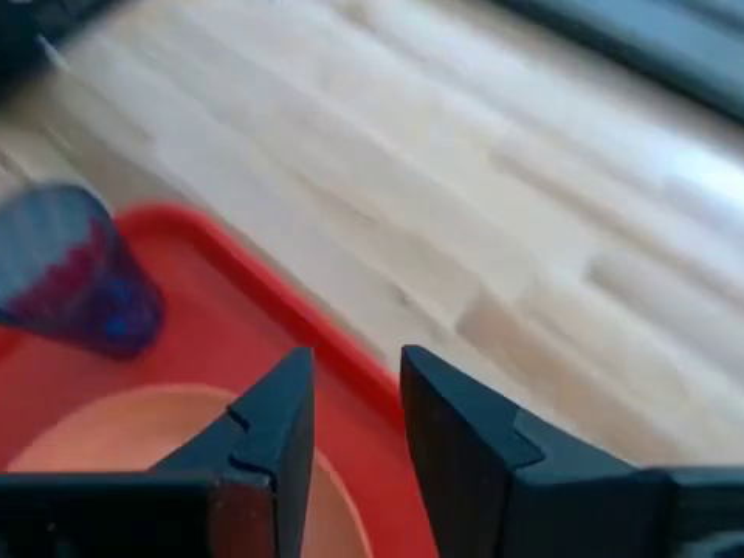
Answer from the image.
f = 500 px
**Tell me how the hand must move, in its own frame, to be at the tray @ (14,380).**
To get to the tray: 23.1 centimetres left, 14.3 centimetres down and 22.3 centimetres forward.

